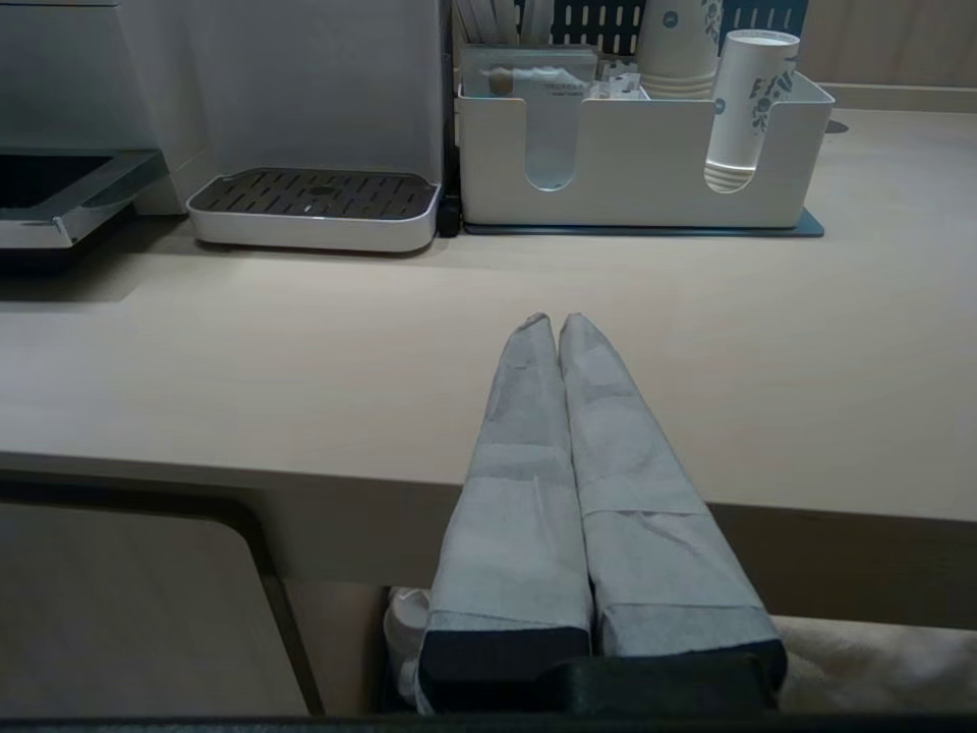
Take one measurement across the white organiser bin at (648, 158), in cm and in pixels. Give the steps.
Actual span ≈ 9.9 cm
Edge pixels: (646, 101), (651, 226)
Span in the image = √((651 - 646)² + (226 - 101)²) = 125 px
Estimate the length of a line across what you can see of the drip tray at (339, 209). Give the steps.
Actual span ≈ 19.1 cm
Edge pixels: (188, 204), (432, 213)
Span in the image = √((432 - 188)² + (213 - 204)²) = 244 px
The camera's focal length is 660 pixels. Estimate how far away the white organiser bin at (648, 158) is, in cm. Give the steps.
Depth = focal length · actual span / span in the image = 660 · 9.9 / 125 = 52.3 cm
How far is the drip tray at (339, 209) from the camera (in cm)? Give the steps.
Depth = focal length · actual span / span in the image = 660 · 19.1 / 244 = 51.7 cm
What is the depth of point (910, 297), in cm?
47.0
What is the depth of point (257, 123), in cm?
54.5
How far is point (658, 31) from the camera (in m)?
0.52
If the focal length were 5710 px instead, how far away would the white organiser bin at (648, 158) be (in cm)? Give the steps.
Depth = focal length · actual span / span in the image = 5710 · 9.9 / 125 = 452.2 cm
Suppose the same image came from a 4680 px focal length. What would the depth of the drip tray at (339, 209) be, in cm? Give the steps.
Depth = focal length · actual span / span in the image = 4680 · 19.1 / 244 = 366.3 cm
